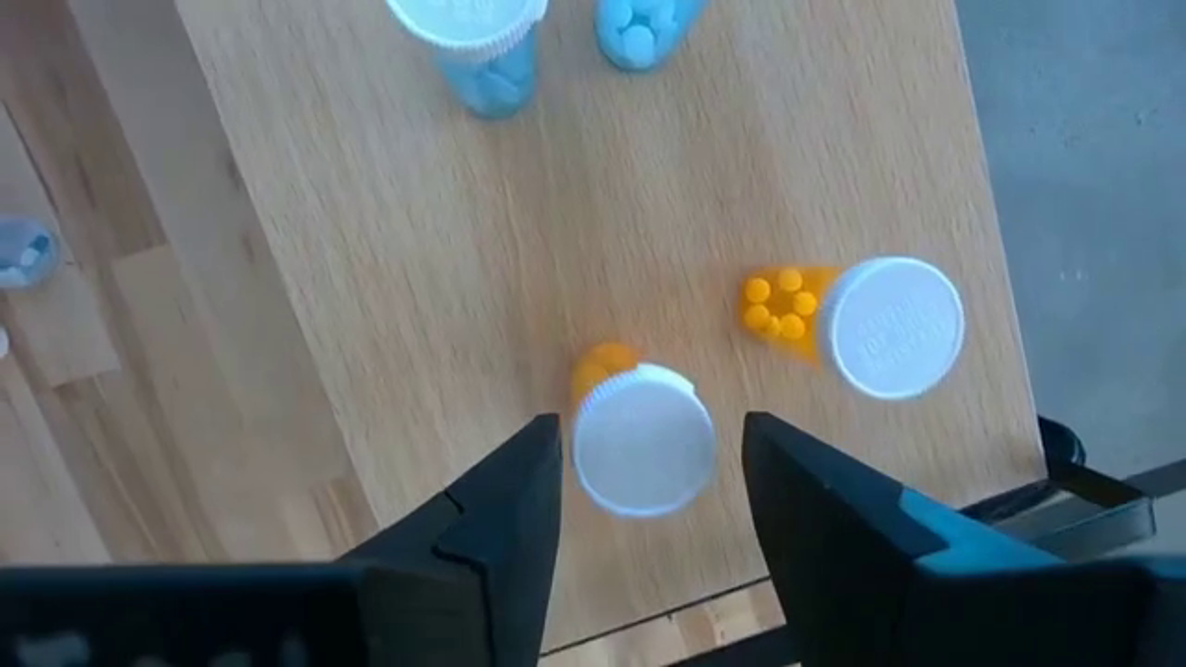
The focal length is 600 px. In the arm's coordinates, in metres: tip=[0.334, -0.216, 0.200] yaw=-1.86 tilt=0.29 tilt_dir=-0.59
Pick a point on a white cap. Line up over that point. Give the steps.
White cap: pixel (643, 441)
Where the gripper would land: (664, 435)
Gap right in the image ≈ -0.004 m
Gap up in the image ≈ -0.001 m
Image right, in the arm's axes = (cos(yaw), sin(yaw)) = (cos(-1.86), sin(-1.86)) = (-0.285, -0.958)
Image up, in the arm's axes = (-sin(yaw), cos(yaw)) = (0.958, -0.285)
Move = gap right × image right + gap up × image up = -0.004 × (-0.285, -0.958) + (-0.001) × (0.958, -0.285) = (0.000, 0.004) m
New position = tip + move = (0.334, -0.216) + (0.000, 0.004) = (0.334, -0.212) m
Distance to move = √(0.000² + 0.004²) = 0.004 m
Lined up already (within 0.02 m)? 0.004 < 0.02, so yes
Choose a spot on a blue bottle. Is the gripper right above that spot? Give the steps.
Blue bottle: pixel (643, 26)
Where the gripper would land: (664, 435)
Gap right in the image ≈ 0.003 m
Gap up in the image ≈ 0.089 m
Image right, in the arm's axes = (cos(yaw), sin(yaw)) = (cos(-1.86), sin(-1.86)) = (-0.285, -0.958)
Image up, in the arm's axes = (-sin(yaw), cos(yaw)) = (0.958, -0.285)
Move = gap right × image right + gap up × image up = 0.003 × (-0.285, -0.958) + 0.089 × (0.958, -0.285) = (0.084, -0.028) m
New position = tip + move = (0.334, -0.216) + (0.084, -0.028) = (0.418, -0.244) m
Distance to move = √(0.084² + (-0.028)²) = 0.089 m
Lined up (within 0.02 m)? 0.089 ≥ 0.02, so no
